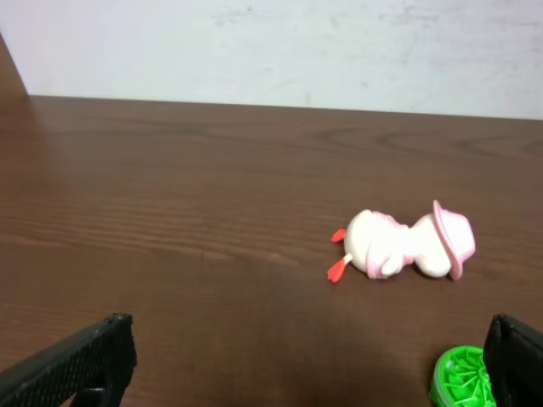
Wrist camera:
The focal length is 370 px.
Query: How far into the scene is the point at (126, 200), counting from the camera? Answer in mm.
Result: approx. 415 mm
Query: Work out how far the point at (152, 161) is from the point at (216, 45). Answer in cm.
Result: approx. 21.2 cm
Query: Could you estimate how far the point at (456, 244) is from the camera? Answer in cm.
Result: approx. 28.0 cm
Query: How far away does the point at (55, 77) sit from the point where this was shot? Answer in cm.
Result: approx. 65.2 cm
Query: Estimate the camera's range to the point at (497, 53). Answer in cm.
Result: approx. 48.6 cm
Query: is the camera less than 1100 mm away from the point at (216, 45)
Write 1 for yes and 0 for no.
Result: 1
